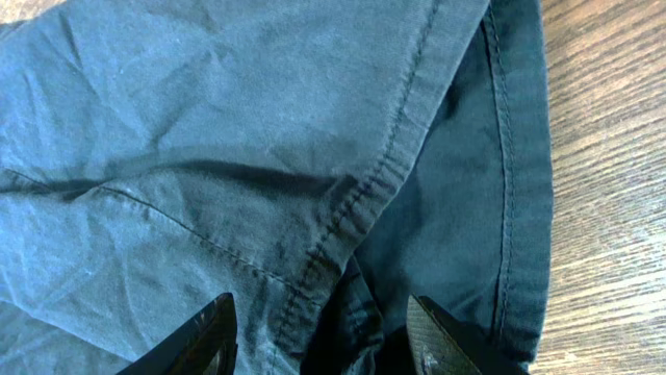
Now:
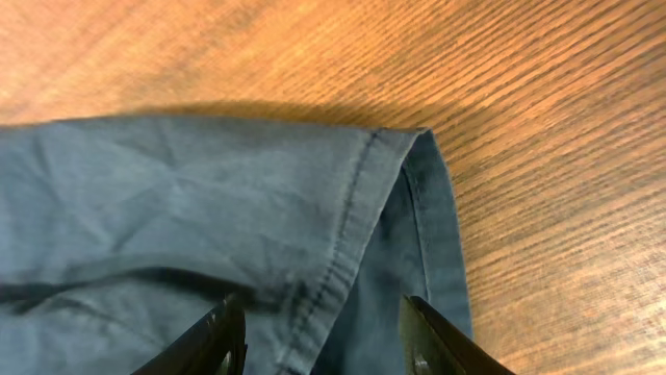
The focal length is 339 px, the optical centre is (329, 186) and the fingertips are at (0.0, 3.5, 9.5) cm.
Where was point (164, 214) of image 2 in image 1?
[202, 100]
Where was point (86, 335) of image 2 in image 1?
[130, 221]
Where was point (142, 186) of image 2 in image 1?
[177, 61]
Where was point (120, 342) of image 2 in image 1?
[159, 227]
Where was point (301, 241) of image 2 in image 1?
[351, 129]
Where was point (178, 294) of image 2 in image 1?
[216, 180]
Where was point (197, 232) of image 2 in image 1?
[237, 122]
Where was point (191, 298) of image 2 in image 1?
[229, 183]
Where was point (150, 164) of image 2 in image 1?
[186, 30]
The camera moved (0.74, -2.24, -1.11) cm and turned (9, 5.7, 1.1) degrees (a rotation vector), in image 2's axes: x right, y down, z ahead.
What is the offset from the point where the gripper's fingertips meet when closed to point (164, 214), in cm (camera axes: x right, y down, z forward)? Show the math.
Match in image 1: (202, 100)
Lens distortion: small
Corrected for the turn = (202, 100) rotated by (-9, -5.7, -1.1) degrees = (165, 155)
Shift in y = 155 - 214 = -59 px
Pixels from centre = 155 - 186 = -31 px
Depth = (focal length × move down - pixels from centre × move ahead) / shift = (339 × (-2.24) - (-31) × (-1.11)) / (-59) = (-759.36 - 34.41) / (-59) = -793.77 / (-59) = 13.5 cm
Right of the camera = (x - centre x) × depth / focal length = (164 - 329) × 13.5 / 339 = -6.6 cm
Down from the camera = (y - centre y) × depth / focal length = (214 - 186) × 13.5 / 339 = 1.1 cm
Offset = (right, down, depth) - fingertips = (-6.6, 1.1, 13.5) - (0.0, 3.5, 9.5) = (-6.6, -2.4, 4.0) cm
Would closing now pinch that exact spot? no
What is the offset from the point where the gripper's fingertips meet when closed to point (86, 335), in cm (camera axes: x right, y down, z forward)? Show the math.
Match in image 1: (130, 221)
Lens distortion: small
Corrected for the turn = (130, 221) rotated by (-9, -5.7, -1.1) degrees = (76, 285)
Shift in y = 285 - 335 = -50 px
Pixels from centre = 285 - 186 = 99 px
Depth = (focal length × move down - pixels from centre × move ahead) / shift = (339 × (-2.24) - 99 × (-1.11)) / (-50) = (-759.36 - (-109.89)) / (-50) = -649.47 / (-50) = 13.0 cm
Right of the camera ≈ -9.5 cm
Down from the camera ≈ 5.8 cm
Offset = (right, down, depth) - fingertips = (-9.5, 5.8, 13.0) - (0.0, 3.5, 9.5) = (-9.5, 2.3, 3.5) cm
Would closing now pinch that exact spot? no
